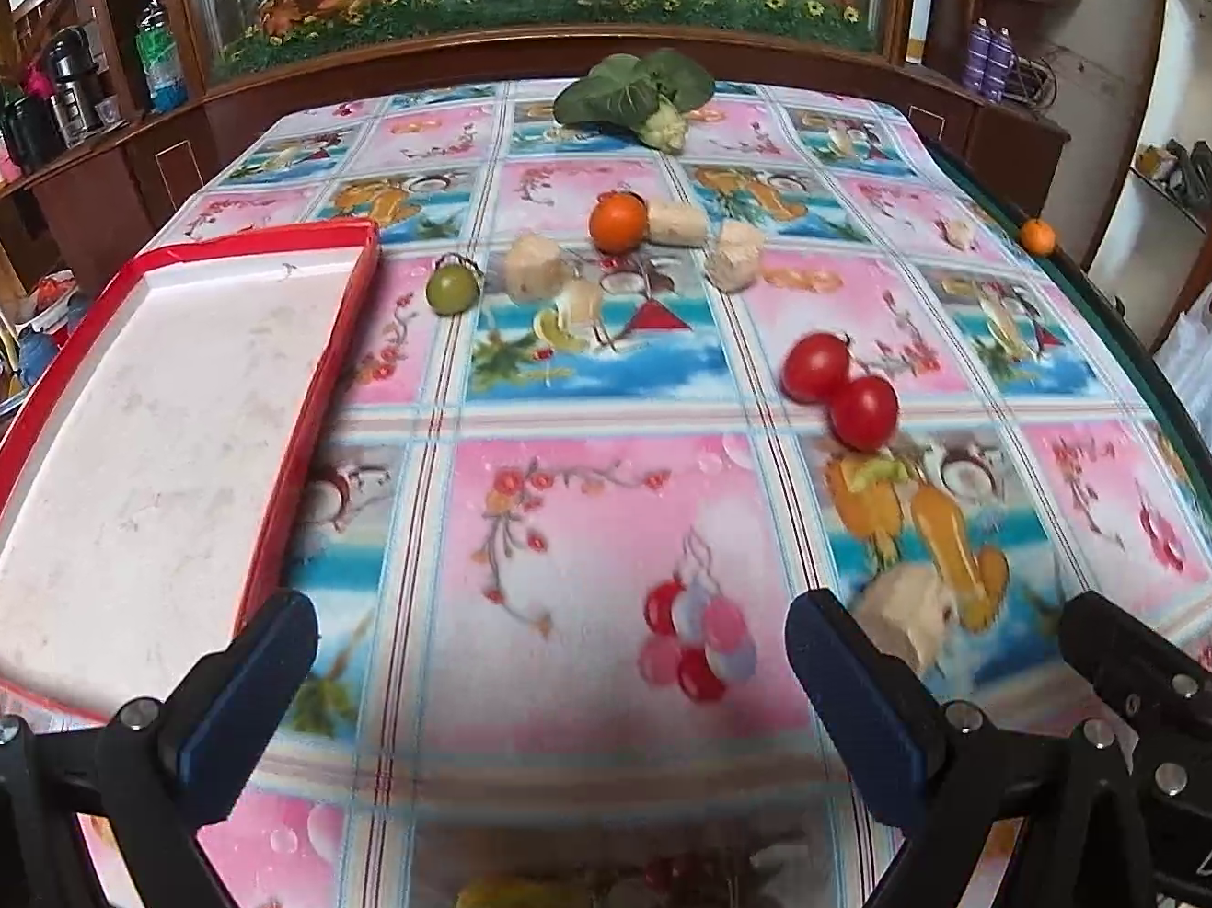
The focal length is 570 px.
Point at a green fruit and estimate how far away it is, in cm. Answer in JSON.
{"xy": [453, 287], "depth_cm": 27.6}
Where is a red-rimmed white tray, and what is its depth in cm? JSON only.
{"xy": [121, 536], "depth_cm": 19.5}
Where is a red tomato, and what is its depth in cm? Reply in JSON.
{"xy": [867, 408], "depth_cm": 20.2}
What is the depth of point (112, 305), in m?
0.29
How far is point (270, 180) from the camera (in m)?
0.44
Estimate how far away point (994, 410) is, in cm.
22.9
